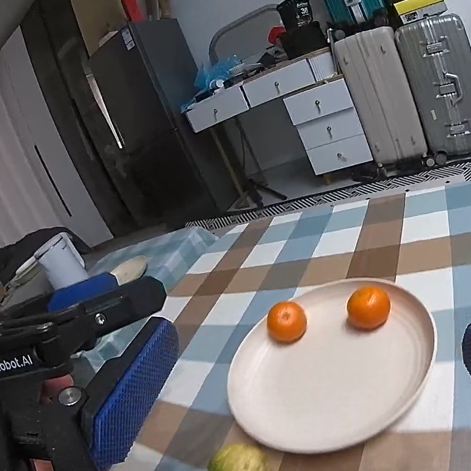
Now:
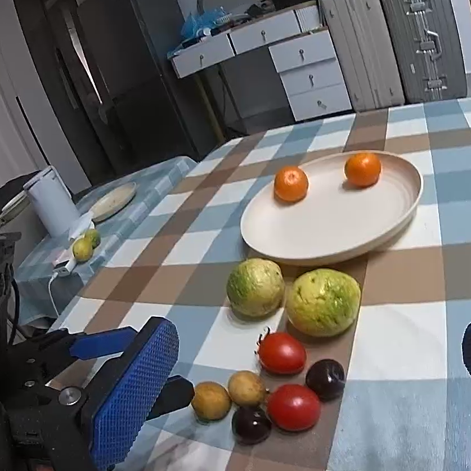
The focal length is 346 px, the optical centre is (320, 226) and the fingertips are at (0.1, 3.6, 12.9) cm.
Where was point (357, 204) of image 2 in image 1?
[360, 355]
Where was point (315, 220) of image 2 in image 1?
[312, 375]
